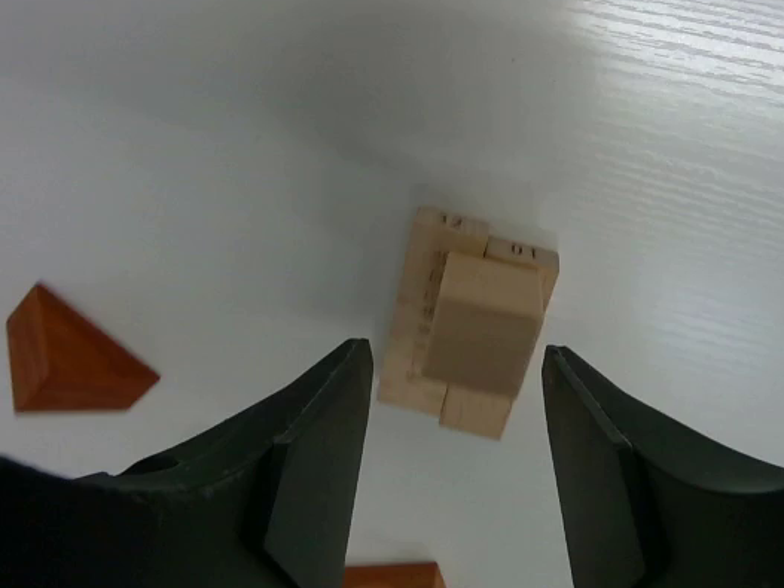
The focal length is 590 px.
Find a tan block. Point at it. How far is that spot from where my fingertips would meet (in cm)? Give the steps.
Where the fingertips would meet: at (452, 356), depth ≈ 14.9 cm
Tan block: at (470, 411), depth ≈ 21.4 cm
Ahead = object depth - fingertip depth = 21.4 - 14.9 = 6.5 cm
Right of the fingertips ≈ 0.6 cm
Down from the fingertips ≈ 3.0 cm
Distance = √(ahead² + right² + down²) = √(6.5² + 0.6² + 3.0²) = 7.2 cm
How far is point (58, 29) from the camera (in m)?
0.179
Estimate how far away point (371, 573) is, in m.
0.277
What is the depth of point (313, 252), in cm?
20.6
